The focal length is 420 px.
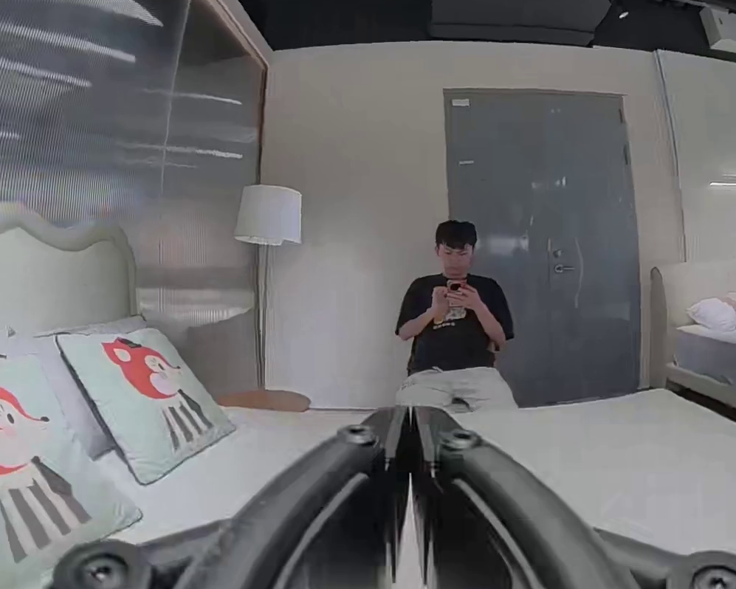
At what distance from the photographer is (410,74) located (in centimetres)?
284.5

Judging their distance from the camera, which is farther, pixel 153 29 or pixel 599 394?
pixel 599 394

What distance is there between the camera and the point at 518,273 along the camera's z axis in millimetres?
2818

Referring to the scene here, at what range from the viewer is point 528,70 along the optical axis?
2.727m

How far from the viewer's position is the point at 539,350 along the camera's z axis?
2.825 m

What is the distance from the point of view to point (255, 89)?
2.839m

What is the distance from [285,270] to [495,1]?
2.408 m

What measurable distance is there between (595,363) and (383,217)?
1895 millimetres

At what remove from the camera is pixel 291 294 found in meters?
2.951

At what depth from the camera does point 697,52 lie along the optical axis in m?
2.490

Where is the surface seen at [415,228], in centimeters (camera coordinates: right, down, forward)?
(32.9, -45.4, 285.2)

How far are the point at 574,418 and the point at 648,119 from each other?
9.103ft

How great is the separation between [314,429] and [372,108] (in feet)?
7.959

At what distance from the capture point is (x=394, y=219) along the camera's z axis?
2870mm

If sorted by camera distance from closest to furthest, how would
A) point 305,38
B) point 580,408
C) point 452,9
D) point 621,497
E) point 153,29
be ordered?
point 621,497, point 580,408, point 153,29, point 452,9, point 305,38

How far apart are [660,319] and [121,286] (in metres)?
3.244

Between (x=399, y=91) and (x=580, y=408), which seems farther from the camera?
(x=399, y=91)

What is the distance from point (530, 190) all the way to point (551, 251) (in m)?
0.466

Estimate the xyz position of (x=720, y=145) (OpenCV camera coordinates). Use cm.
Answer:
(292.4, -115.8, 249.7)

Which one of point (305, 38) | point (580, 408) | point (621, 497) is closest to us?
point (621, 497)

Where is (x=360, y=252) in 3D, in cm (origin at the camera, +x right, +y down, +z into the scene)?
(-5.3, -29.1, 289.5)

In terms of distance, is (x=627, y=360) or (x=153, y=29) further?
(x=627, y=360)

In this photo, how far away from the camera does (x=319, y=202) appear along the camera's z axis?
115.57 inches
